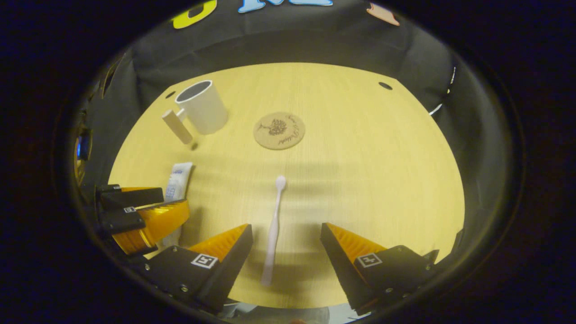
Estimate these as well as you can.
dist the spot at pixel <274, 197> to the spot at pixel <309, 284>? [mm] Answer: 139 millimeters
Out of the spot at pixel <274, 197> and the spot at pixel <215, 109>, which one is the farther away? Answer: the spot at pixel <215, 109>
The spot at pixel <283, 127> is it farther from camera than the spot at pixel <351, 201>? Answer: yes
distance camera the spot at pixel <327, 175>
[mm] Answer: 187 millimeters
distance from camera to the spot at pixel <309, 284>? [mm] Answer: 116 millimeters
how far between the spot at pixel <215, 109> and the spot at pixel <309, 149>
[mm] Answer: 187 millimeters
